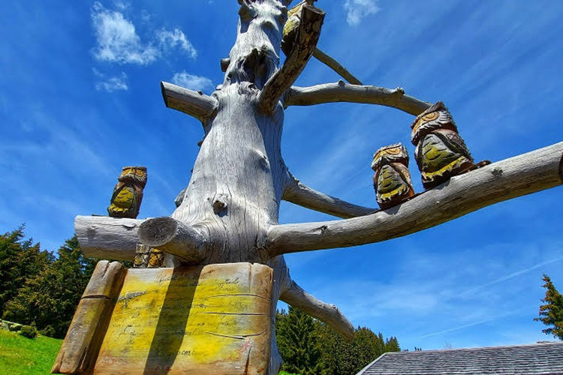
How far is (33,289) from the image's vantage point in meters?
24.0

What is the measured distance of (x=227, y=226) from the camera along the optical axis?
186 centimetres

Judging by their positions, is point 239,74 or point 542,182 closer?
point 542,182

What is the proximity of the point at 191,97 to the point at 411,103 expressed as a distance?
233 cm

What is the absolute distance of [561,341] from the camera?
40.8 feet

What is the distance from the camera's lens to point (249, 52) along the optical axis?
299 cm

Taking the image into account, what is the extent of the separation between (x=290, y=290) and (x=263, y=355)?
3.54 feet

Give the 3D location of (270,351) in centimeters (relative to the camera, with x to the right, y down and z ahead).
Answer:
(-5, 78, 158)

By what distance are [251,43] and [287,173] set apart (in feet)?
4.67

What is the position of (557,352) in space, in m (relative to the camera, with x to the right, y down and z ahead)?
(9.38, 5.63, 11.23)

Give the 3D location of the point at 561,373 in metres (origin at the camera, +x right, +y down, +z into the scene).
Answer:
(7.85, 5.22, 9.23)

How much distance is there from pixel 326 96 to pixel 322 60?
2.07 m

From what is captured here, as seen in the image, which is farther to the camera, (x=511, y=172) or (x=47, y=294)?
(x=47, y=294)

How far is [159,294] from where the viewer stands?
1582mm

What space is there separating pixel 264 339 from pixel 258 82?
2.20 meters

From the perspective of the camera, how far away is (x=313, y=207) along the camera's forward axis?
308cm

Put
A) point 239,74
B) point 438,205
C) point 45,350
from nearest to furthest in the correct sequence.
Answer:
point 438,205 < point 239,74 < point 45,350

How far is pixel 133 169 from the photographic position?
2.38m

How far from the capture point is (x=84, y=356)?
145cm

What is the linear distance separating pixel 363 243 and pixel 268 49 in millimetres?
2151

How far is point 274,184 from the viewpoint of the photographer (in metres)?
2.38

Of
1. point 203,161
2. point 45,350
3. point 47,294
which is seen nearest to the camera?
point 203,161

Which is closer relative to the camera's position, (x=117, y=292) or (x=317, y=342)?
(x=117, y=292)
